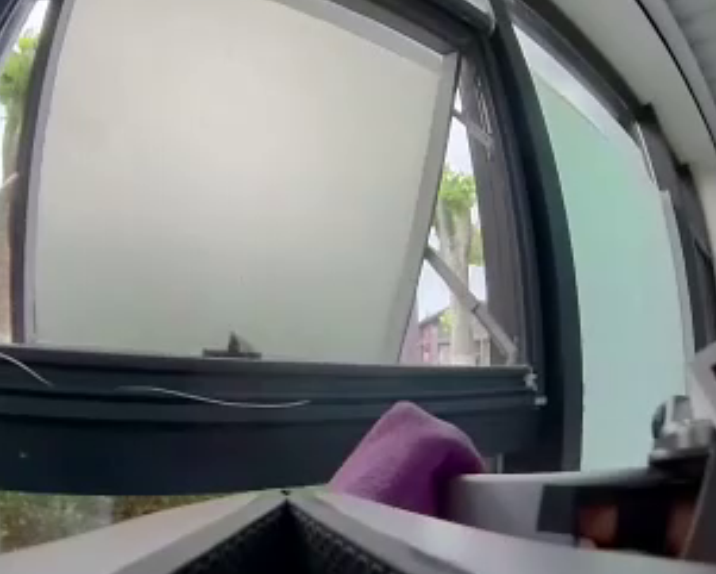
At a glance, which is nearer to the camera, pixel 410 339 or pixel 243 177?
pixel 243 177

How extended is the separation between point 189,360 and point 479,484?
0.713 feet

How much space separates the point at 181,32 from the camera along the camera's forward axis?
50.5 centimetres

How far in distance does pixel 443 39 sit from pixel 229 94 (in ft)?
1.48

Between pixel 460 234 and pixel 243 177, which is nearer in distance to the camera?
pixel 243 177

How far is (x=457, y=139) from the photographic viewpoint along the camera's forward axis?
2.476 ft

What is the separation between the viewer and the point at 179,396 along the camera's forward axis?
243 millimetres

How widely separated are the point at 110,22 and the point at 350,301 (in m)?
0.65

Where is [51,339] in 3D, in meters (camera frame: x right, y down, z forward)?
(-0.446, 0.071, 0.404)

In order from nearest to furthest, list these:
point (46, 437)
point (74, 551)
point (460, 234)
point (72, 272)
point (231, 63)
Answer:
point (74, 551) < point (46, 437) < point (72, 272) < point (231, 63) < point (460, 234)

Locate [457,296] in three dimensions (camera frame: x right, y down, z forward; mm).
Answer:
(199, 17, 722)

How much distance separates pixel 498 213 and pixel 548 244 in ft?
0.36

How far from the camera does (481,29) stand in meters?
0.67

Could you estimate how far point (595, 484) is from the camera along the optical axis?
0.12 m

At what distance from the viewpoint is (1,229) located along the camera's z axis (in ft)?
1.13

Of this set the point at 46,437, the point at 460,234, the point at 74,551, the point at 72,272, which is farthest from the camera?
the point at 460,234

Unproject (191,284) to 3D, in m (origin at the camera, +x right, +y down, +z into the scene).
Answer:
(-0.256, -0.007, 0.517)

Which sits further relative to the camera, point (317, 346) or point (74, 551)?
point (317, 346)

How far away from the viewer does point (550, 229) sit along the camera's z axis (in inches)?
22.67

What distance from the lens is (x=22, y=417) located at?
0.582 ft

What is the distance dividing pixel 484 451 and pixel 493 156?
0.51m

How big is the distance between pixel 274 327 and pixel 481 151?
51.8cm

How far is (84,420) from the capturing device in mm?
204
